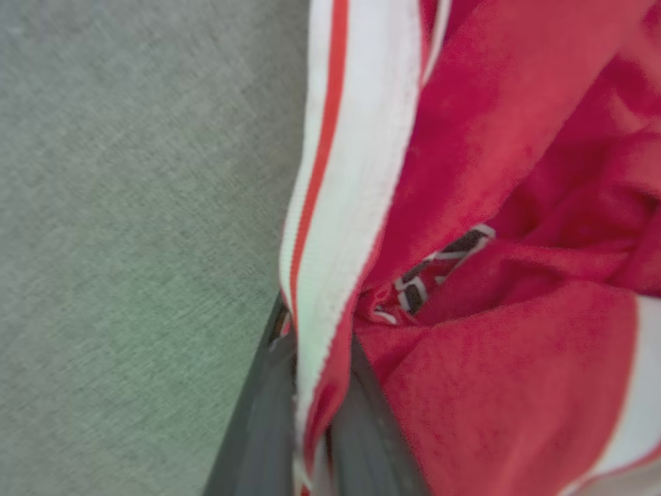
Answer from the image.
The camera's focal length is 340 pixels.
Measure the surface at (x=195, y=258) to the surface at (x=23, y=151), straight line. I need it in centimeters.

Best guess: 5 centimeters.

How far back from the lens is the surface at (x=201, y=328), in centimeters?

Depth: 10 centimeters.

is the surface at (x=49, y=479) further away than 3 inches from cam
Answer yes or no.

Yes

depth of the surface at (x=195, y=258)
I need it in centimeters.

I'd estimate 10 centimeters.

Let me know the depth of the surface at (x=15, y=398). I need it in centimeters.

10 centimeters.

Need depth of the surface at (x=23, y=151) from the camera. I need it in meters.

It's 0.08 meters away.

